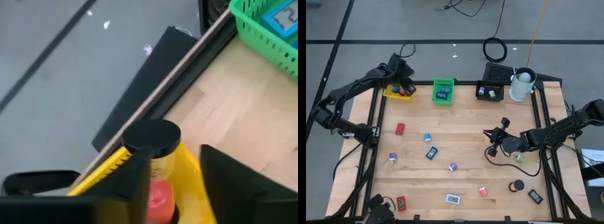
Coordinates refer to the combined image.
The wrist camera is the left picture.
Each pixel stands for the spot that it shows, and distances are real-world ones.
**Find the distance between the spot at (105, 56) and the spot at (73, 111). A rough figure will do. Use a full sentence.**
The real-world distance between the spot at (105, 56) and the spot at (73, 111) is approximately 34 cm.

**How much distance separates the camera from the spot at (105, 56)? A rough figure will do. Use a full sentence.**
The spot at (105, 56) has a depth from the camera of 116 cm.

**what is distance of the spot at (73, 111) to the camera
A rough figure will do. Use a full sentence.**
The camera's distance to the spot at (73, 111) comes out to 115 cm.

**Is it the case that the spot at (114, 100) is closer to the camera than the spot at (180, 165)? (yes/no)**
no

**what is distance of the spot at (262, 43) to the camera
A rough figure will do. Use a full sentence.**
In this image, the depth of the spot at (262, 43) is roughly 20 cm.

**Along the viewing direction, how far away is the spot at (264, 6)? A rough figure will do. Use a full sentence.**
The camera's distance to the spot at (264, 6) comes out to 22 cm.

